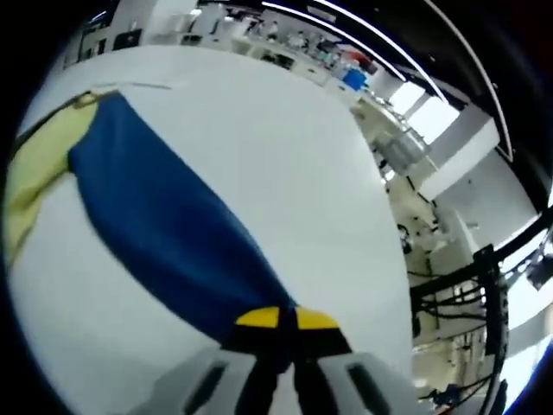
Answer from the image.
> whats closer to the camera pixel (x=425, y=180) or pixel (x=281, y=100)
pixel (x=281, y=100)
> What's the camera depth reading for pixel (x=291, y=233)?
170 millimeters
> Along the viewing direction, how far away is pixel (x=362, y=170)?
312 millimeters
